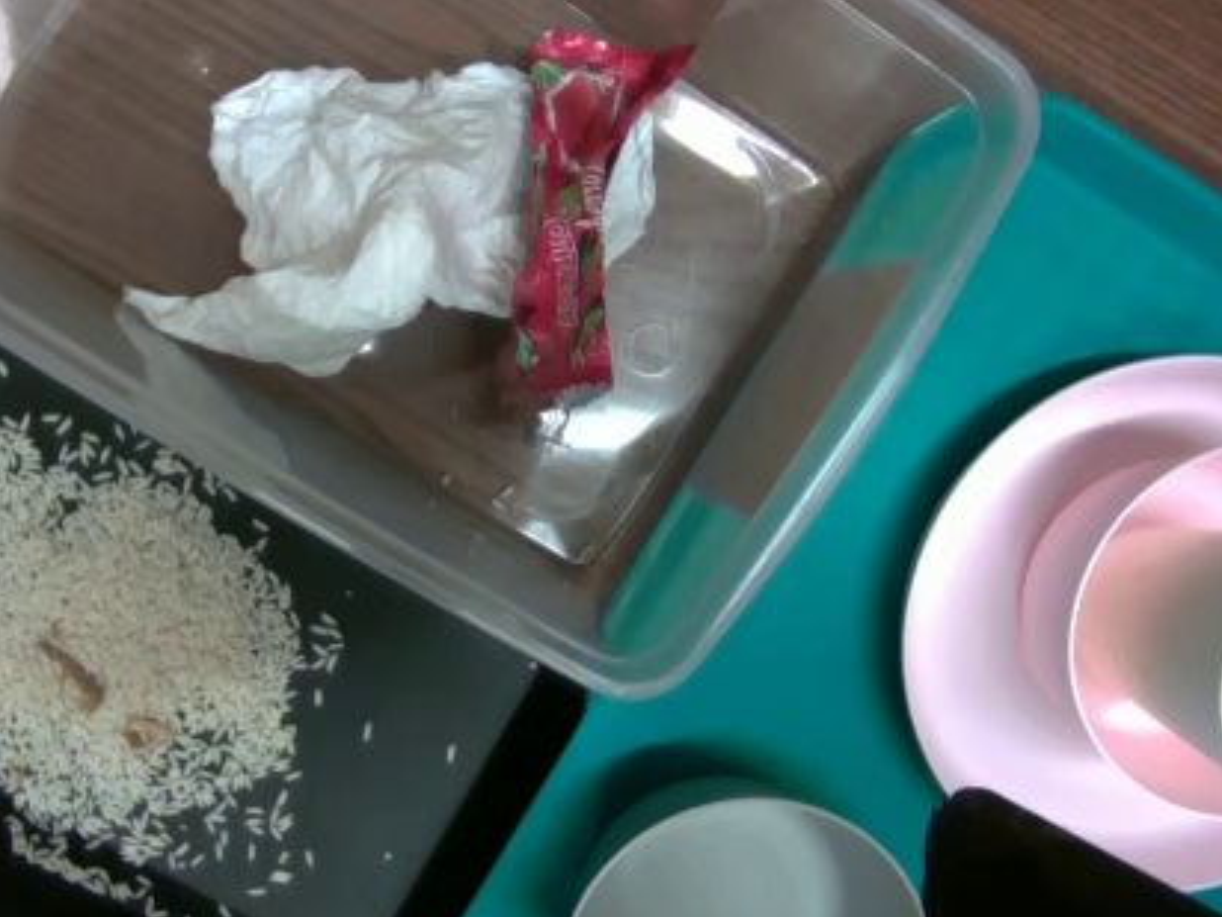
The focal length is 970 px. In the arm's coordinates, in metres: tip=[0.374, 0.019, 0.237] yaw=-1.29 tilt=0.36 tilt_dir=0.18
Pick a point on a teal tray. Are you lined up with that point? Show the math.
Teal tray: at (1131, 271)
Where the gripper would land: (445, 557)
Error right in the image ≈ 0.237 m
Error up in the image ≈ 0.087 m
Image right, in the arm's axes = (cos(yaw), sin(yaw)) = (cos(-1.29), sin(-1.29)) = (0.277, -0.961)
Image up, in the arm's axes = (-sin(yaw), cos(yaw)) = (0.961, 0.277)
Move = error right * image right + error up * image up = 0.237 * (0.277, -0.961) + 0.087 * (0.961, 0.277) = (0.149, -0.204) m
Goal = tip + move = (0.374, 0.019) + (0.149, -0.204) = (0.523, -0.185) m
Length of the move = sqrt(0.149^2 + (-0.204)^2) = 0.253 m
Lined up (within 0.02 m)? 0.253 >= 0.02, so no
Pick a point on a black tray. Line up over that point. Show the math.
Black tray: at (431, 681)
Where the gripper would land: (445, 557)
Error right in the image ≈ -0.004 m
Error up in the image ≈ -0.059 m
Image right, in the arm's axes = (cos(yaw), sin(yaw)) = (cos(-1.29), sin(-1.29)) = (0.277, -0.961)
Image up, in the arm's axes = (-sin(yaw), cos(yaw)) = (0.961, 0.277)
Move = error right * image right + error up * image up = -0.004 * (0.277, -0.961) + (-0.059) * (0.961, 0.277) = (-0.058, -0.012) m
Goal = tip + move = (0.374, 0.019) + (-0.058, -0.012) = (0.316, 0.007) m
Length of the move = sqrt((-0.058)^2 + (-0.012)^2) = 0.059 m
Lined up to begin with (within 0.02 m)? 0.059 >= 0.02, so no
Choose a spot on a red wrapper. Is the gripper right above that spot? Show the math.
Red wrapper: at (603, 81)
Where the gripper would land: (445, 557)
Error right in the image ≈ 0.048 m
Error up in the image ≈ 0.139 m
Image right, in the arm's axes = (cos(yaw), sin(yaw)) = (cos(-1.29), sin(-1.29)) = (0.277, -0.961)
Image up, in the arm's axes = (-sin(yaw), cos(yaw)) = (0.961, 0.277)
Move = error right * image right + error up * image up = 0.048 * (0.277, -0.961) + 0.139 * (0.961, 0.277) = (0.147, -0.008) m
Goal = tip + move = (0.374, 0.019) + (0.147, -0.008) = (0.521, 0.011) m
Length of the move = sqrt(0.147^2 + (-0.008)^2) = 0.147 m
Lined up (within 0.02 m)? 0.147 >= 0.02, so no
